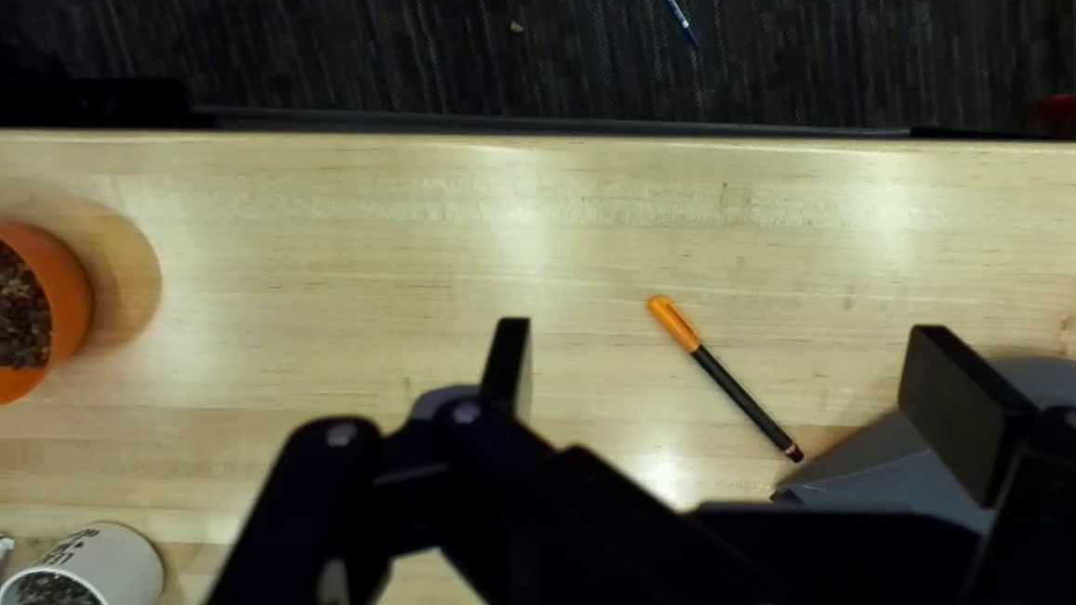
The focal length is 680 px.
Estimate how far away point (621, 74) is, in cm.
122.6
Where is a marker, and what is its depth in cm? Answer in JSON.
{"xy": [727, 383], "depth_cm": 43.4}
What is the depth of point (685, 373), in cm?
44.3
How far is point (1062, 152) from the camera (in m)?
0.404
